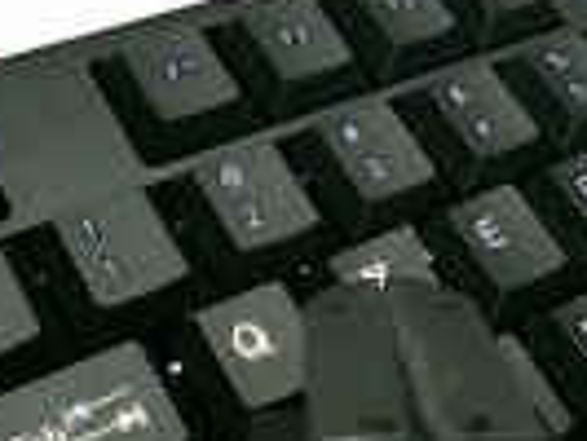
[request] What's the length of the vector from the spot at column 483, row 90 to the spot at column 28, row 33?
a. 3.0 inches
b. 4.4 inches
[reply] a
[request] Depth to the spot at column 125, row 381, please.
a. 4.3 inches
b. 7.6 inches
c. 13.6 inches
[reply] a
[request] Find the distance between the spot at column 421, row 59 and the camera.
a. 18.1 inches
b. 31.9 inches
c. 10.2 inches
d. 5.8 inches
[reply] d
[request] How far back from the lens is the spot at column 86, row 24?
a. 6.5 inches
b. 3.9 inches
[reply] a
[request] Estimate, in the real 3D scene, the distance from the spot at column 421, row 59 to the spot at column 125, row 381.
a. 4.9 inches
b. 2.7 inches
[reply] b
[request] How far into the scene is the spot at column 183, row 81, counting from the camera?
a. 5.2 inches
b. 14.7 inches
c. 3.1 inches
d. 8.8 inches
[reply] a
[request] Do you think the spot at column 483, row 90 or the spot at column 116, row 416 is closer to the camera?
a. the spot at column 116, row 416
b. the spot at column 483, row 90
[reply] a
